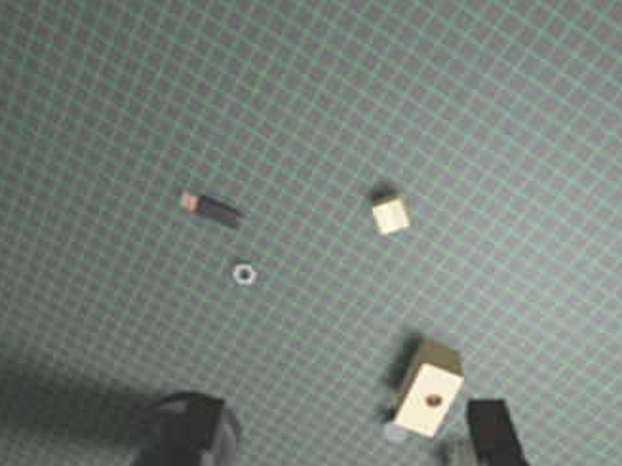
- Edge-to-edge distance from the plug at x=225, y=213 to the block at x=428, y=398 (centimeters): 17.7
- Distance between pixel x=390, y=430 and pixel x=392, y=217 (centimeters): 19.2
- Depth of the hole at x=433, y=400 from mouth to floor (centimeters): 1.3
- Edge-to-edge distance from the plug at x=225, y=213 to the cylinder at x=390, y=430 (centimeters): 20.7
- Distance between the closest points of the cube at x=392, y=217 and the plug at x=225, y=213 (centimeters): 10.5
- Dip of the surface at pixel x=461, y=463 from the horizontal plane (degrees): 90
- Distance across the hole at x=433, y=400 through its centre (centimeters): 1.5
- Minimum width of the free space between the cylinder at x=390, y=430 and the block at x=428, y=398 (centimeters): 1.2
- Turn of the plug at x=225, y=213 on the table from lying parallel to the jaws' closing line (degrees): 22
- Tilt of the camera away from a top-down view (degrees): 22
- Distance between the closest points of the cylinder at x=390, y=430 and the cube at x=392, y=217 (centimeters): 16.9
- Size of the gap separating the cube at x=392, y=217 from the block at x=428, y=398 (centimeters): 10.3
